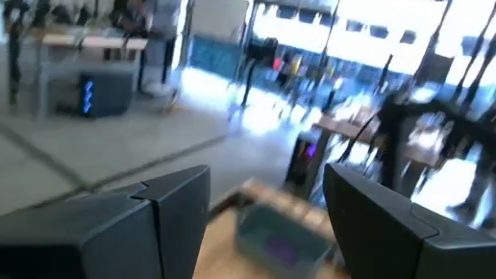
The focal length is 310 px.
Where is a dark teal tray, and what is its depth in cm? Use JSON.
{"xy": [274, 240], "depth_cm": 75.5}
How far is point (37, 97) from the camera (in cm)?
311.4
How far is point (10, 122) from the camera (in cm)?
290.2
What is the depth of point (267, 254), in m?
0.649
